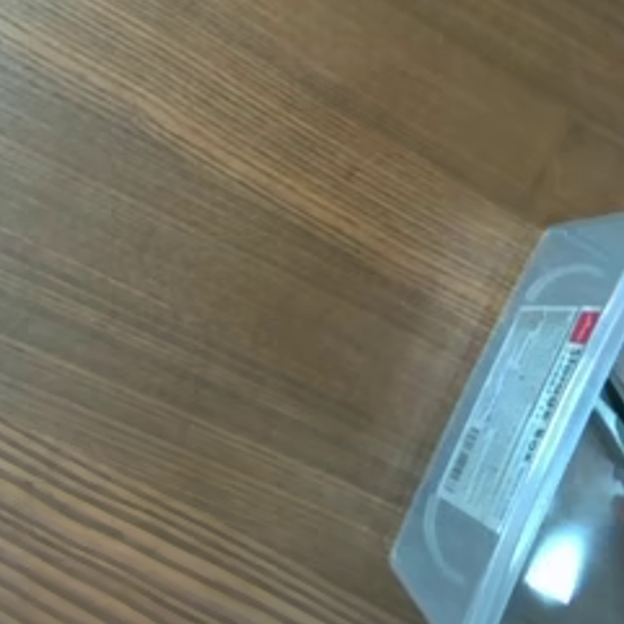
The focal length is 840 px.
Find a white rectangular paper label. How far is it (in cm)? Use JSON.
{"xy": [550, 332], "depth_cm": 29.6}
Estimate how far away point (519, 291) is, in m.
0.35
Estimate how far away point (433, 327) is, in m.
0.35
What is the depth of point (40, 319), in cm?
31.6
